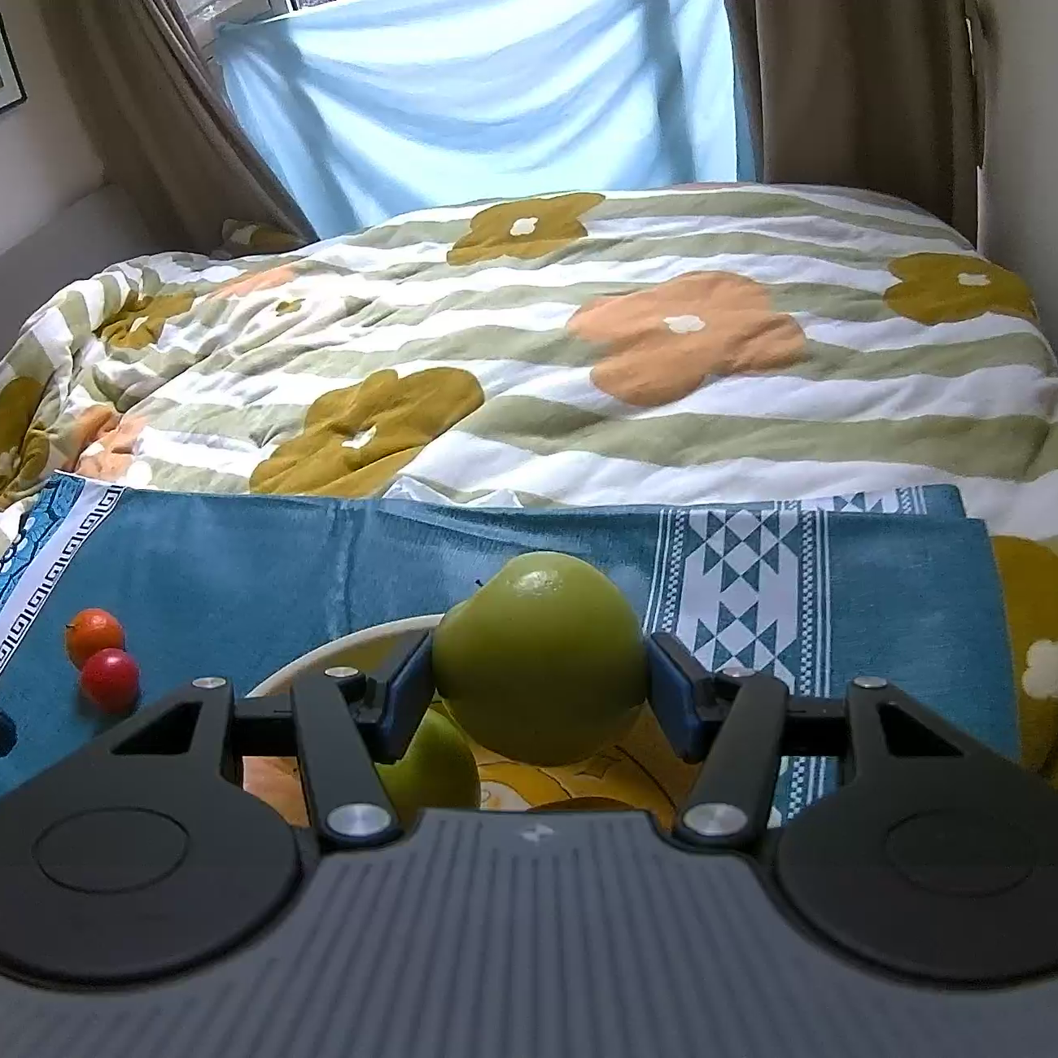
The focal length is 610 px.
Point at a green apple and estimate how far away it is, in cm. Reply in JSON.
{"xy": [537, 662], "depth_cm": 11.5}
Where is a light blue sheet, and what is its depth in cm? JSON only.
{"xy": [379, 108], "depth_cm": 126.4}
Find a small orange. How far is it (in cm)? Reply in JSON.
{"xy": [94, 630], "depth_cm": 25.0}
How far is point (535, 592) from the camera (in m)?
0.12
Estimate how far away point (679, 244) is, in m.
0.83
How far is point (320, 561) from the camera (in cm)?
28.3
